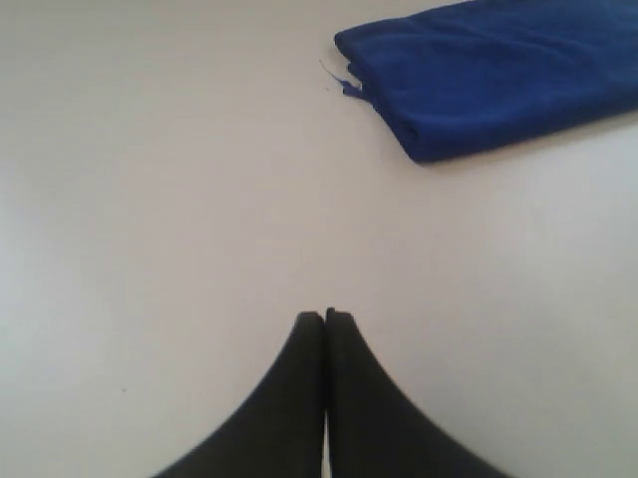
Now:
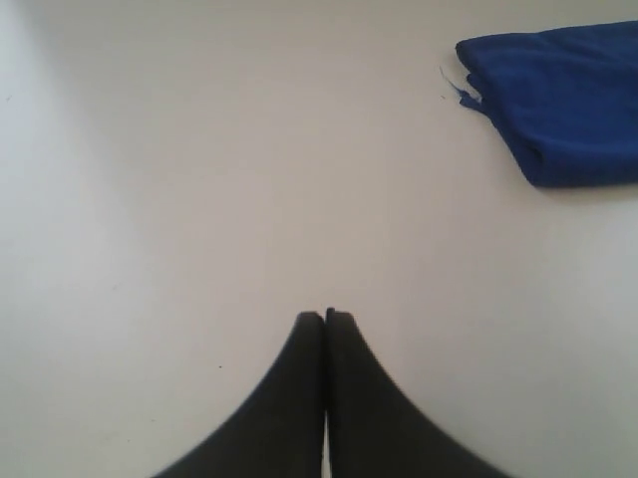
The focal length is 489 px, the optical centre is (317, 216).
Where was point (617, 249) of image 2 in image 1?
[494, 211]
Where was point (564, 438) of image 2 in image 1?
[461, 395]
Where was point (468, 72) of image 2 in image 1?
[347, 61]
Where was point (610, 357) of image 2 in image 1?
[495, 311]
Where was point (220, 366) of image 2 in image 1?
[124, 395]
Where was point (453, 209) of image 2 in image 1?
[344, 197]
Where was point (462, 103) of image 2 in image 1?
[344, 92]
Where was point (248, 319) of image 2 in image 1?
[150, 341]
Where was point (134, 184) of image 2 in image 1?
[13, 222]
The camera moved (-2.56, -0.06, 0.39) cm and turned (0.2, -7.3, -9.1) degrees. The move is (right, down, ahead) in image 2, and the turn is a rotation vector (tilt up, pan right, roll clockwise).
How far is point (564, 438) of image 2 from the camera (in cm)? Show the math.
Same point in image 1: (461, 395)
Lens distortion: small
With the camera's turn undone = (461, 395) rotated by (-0.2, 7.3, 9.1) degrees = (499, 431)
Parallax in x = 499 - 564 = -65 px
Pixels from centre = 499 - 317 = 182 px
Depth = (focal length * move right - pixels from centre * move ahead) / parallax = (489 * (-2.56) - 182 * 0.39) / (-65) = (-1251.84 - 70.98) / (-65) = -1322.82 / (-65) = 20.4 cm
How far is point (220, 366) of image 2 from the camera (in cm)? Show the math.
Same point in image 1: (124, 395)
Lens distortion: small
With the camera's turn undone = (124, 395) rotated by (-0.2, 7.3, 9.1) degrees = (168, 362)
Parallax in x = 168 - 220 = -52 px
Pixels from centre = 168 - 317 = -149 px
Depth = (focal length * move right - pixels from centre * move ahead) / parallax = (489 * (-2.56) - (-149) * 0.39) / (-52) = (-1251.84 - (-58.11)) / (-52) = -1193.73 / (-52) = 23.0 cm
